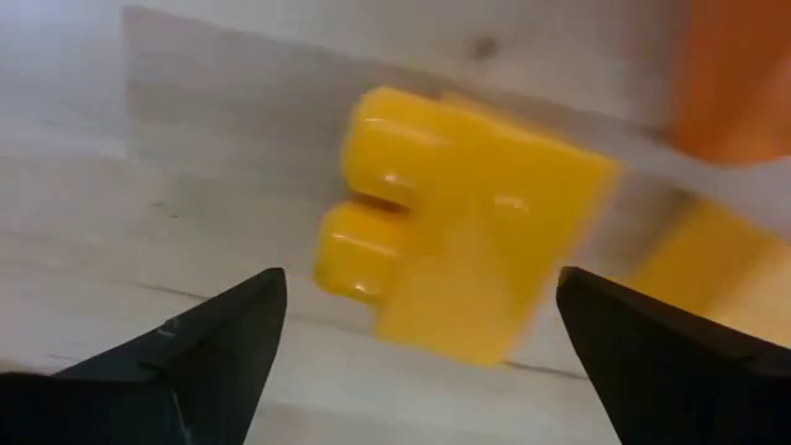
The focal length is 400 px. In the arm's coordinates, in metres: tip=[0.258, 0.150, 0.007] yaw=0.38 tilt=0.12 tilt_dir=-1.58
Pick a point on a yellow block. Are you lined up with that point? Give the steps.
Yellow block: pixel (464, 257)
Spot straight below the gripper: (432, 288)
Error right in the image ≈ 0.006 m
Error up in the image ≈ 0.014 m
Image right, in the arm's axes = (cos(yaw), sin(yaw)) = (cos(0.38), sin(0.38)) = (0.929, 0.371)
Image up, in the arm's axes = (-sin(yaw), cos(yaw)) = (-0.371, 0.929)
Move = error right * image right + error up * image up = 0.006 * (0.929, 0.371) + 0.014 * (-0.371, 0.929) = (0.000, 0.015) m
Goal = tip + move = (0.258, 0.150) + (0.000, 0.015) = (0.258, 0.165) m
Length of the move = sqrt(0.000^2 + 0.015^2) = 0.015 m
Lined up (within 0.02 m)? 0.015 < 0.02, so yes
